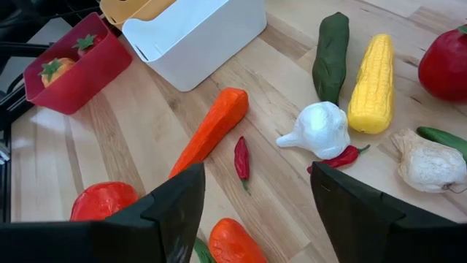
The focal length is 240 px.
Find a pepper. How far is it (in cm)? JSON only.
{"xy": [443, 63], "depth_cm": 19.9}
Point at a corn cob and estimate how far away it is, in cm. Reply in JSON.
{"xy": [370, 105], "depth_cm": 22.3}
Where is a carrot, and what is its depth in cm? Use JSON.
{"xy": [229, 108], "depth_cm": 28.8}
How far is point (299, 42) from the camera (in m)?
0.336
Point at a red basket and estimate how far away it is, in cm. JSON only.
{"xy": [98, 68], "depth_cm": 43.3}
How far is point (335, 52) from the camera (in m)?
0.270
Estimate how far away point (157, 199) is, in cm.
7.0
